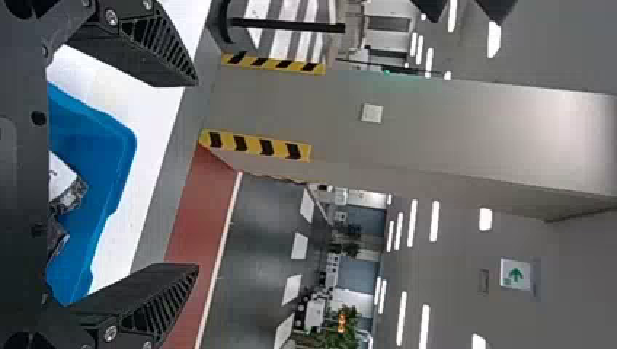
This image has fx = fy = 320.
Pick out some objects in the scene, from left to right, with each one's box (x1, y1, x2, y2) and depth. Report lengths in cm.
1. blue plastic bin: [47, 84, 137, 305], 44.6 cm
2. green potted plant: [342, 243, 359, 259], 1238.3 cm
3. white wall switch: [361, 103, 383, 124], 211.1 cm
4. green exit sign: [501, 259, 533, 291], 259.1 cm

